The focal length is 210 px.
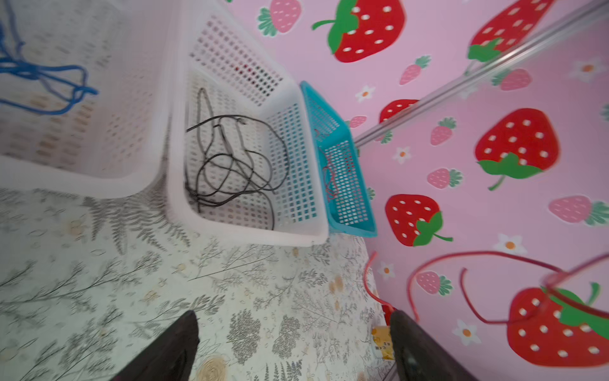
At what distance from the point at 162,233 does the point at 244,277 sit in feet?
0.44

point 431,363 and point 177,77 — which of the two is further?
point 177,77

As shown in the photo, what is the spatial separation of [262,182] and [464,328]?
689 millimetres

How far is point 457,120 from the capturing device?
0.69 meters

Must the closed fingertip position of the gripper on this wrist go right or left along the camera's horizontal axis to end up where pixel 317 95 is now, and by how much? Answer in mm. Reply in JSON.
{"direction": "right", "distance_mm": 58}

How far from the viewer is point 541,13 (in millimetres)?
538

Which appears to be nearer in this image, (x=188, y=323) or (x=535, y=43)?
(x=188, y=323)

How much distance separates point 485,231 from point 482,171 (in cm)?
16.6

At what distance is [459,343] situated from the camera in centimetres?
61.1

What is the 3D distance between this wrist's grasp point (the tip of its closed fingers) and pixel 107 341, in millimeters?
219

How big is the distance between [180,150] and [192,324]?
0.508 ft

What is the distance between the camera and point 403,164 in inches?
30.67

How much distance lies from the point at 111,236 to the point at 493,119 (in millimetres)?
923

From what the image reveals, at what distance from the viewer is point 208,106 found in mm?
380

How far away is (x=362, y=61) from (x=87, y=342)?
0.71 metres

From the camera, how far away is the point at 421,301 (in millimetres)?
683

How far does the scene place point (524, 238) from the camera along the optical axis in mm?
558

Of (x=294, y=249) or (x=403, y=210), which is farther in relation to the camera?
(x=403, y=210)

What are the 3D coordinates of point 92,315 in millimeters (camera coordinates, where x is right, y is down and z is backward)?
(-190, 100, -198)

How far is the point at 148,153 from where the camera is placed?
17.9 centimetres

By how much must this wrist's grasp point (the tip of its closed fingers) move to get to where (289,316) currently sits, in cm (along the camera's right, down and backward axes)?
(-1.0, 14.4, -28.8)

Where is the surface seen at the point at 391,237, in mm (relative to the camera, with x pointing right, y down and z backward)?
(347, 126, -768)

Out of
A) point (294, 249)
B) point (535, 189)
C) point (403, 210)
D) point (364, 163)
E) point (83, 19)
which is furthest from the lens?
point (364, 163)

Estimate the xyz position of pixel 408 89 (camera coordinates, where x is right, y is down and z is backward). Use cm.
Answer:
(36.9, -33.8, -69.8)

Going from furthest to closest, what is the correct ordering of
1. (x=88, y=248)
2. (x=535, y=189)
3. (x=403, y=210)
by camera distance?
(x=403, y=210) > (x=535, y=189) > (x=88, y=248)

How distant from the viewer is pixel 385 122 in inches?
32.25

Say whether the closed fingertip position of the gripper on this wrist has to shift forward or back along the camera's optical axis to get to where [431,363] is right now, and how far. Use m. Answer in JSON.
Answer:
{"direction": "back", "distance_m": 0.029}
